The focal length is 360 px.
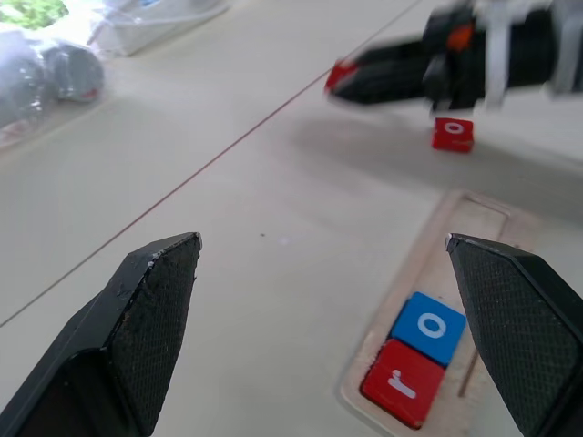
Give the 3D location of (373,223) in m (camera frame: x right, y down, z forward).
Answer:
(0.055, 0.003, 0.244)

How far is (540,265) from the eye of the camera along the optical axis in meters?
0.073

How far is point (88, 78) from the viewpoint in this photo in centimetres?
36.2

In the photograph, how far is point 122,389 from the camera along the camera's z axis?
0.060 meters

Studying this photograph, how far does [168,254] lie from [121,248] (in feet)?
0.622

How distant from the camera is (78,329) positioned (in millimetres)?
59

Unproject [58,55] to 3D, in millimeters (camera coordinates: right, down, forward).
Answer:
(-225, -160, 344)

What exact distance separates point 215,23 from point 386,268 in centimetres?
40.6

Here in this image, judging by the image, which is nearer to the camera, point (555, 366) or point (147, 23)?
point (555, 366)

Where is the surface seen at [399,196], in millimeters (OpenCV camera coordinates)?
(77, -17, 258)

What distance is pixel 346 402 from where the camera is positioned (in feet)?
0.584

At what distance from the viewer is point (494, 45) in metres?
0.209

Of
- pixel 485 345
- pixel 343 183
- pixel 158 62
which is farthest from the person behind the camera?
pixel 158 62

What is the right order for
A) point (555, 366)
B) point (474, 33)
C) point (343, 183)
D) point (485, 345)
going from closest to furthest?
point (555, 366) → point (485, 345) → point (474, 33) → point (343, 183)

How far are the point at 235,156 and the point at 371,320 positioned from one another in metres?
0.169

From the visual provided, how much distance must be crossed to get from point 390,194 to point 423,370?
125mm

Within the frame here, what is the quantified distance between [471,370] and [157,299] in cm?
17.2

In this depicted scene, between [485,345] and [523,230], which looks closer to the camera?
[485,345]

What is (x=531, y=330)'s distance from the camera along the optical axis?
0.219 feet

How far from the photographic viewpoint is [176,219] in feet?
0.844

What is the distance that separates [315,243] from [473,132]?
6.77 inches

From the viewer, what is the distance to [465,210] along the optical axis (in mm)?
244

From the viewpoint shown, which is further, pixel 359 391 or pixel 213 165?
pixel 213 165
